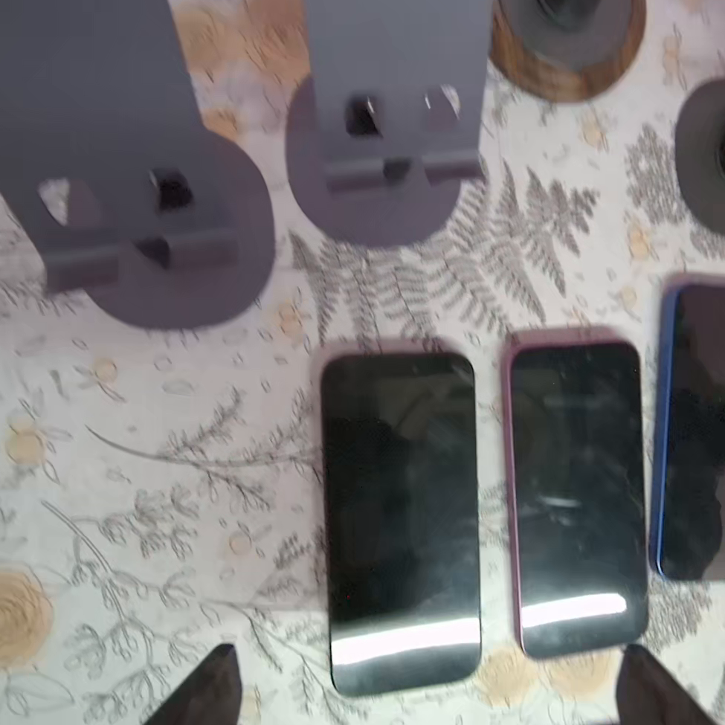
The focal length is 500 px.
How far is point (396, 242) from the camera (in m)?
0.238
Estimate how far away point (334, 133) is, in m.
0.168
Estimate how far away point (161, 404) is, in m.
0.217
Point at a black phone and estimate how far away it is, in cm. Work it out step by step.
Position in the image: (572, 387)
Opposite edges: (570, 344), (586, 650)
Size in pixels = √((586 − 570)² + (650 − 344)²) = 306 px
Actual size ≈ 14.4 cm
Depth = focal length × actual size ÷ size in pixels = 500 × 14.4 ÷ 306 = 23.5 cm
